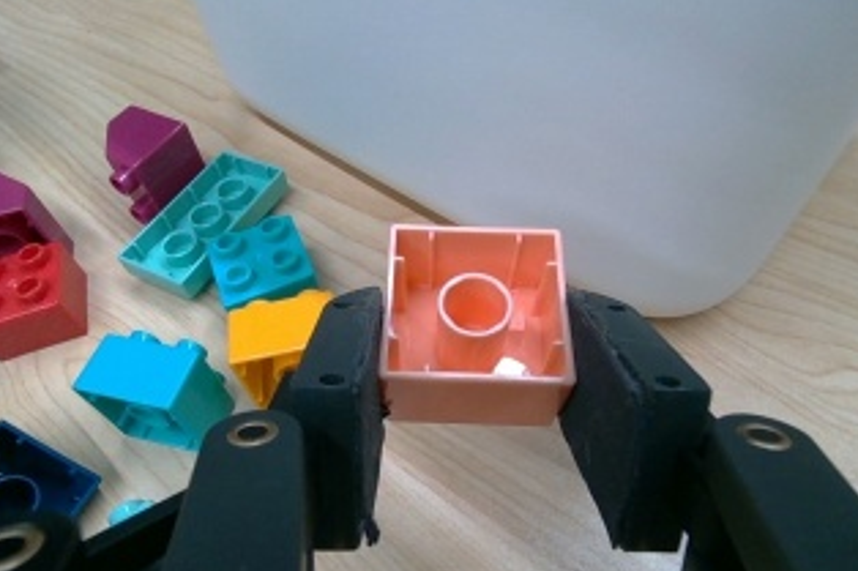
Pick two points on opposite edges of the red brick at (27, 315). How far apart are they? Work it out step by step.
Actual size ≈ 3.6 cm
Edge pixels: (9, 255), (38, 349)
Size in the image = √((38 - 9)² + (349 - 255)²) = 98 px
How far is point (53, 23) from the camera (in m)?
0.352
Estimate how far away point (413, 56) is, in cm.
16.6
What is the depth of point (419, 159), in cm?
20.1
